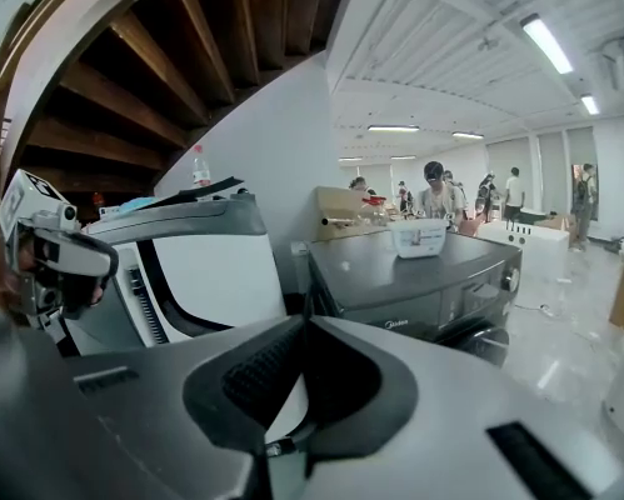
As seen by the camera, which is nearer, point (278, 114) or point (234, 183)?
point (234, 183)

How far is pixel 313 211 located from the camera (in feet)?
5.71

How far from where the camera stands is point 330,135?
157.1 cm

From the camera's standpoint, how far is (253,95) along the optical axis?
4.226 feet

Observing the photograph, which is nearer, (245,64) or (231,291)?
(231,291)

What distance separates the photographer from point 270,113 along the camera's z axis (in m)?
1.38

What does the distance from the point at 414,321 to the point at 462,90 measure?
156.41 inches

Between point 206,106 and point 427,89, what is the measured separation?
3226 mm

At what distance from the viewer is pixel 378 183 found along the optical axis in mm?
5204

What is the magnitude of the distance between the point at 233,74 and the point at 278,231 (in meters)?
1.39

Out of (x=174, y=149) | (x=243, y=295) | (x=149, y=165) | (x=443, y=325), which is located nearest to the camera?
(x=443, y=325)

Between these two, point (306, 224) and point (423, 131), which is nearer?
point (306, 224)

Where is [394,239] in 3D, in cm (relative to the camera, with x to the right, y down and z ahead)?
(23.1, -2.7, 50.3)

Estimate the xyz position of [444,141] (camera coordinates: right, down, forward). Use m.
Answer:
(3.683, -2.870, 4.021)

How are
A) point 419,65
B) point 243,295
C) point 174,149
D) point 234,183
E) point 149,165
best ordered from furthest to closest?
point 419,65
point 174,149
point 149,165
point 234,183
point 243,295

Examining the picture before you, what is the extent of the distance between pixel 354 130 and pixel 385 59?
6.836ft

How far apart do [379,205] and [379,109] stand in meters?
3.03

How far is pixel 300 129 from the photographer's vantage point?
4.891 ft

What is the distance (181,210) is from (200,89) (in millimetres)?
1263

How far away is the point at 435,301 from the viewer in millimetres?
338

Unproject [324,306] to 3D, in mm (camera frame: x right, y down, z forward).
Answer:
(34, 155, 506)

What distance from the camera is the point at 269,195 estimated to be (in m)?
1.60

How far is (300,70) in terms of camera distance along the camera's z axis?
4.252 ft
